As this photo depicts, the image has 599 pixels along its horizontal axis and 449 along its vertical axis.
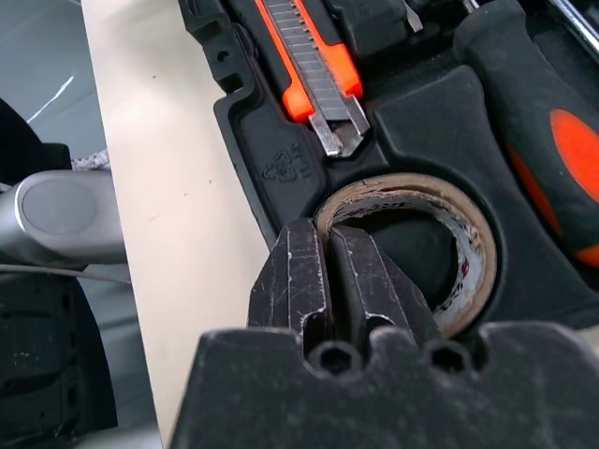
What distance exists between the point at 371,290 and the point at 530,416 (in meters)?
0.031

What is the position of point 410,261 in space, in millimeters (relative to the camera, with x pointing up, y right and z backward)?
(-12, 36, -115)

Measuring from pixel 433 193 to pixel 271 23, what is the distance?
96mm

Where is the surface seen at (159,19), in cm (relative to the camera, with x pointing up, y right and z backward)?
(10.7, -7.2, -19.2)

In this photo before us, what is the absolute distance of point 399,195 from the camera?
0.350 feet

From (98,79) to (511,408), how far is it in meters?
0.218

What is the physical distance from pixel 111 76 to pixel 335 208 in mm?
152

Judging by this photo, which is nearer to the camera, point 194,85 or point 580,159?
point 580,159

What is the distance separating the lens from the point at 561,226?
107 millimetres

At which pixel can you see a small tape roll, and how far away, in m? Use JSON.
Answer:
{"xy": [449, 215], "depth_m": 0.112}

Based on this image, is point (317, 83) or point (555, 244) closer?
point (555, 244)

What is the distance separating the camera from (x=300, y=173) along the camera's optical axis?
0.128m

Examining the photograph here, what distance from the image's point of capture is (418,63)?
13.9 centimetres

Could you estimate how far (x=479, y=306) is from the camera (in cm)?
10.1

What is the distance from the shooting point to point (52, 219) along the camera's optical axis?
0.308m

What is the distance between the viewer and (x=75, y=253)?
1.043 feet

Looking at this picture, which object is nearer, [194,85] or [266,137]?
[266,137]

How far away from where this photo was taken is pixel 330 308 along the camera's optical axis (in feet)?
0.211
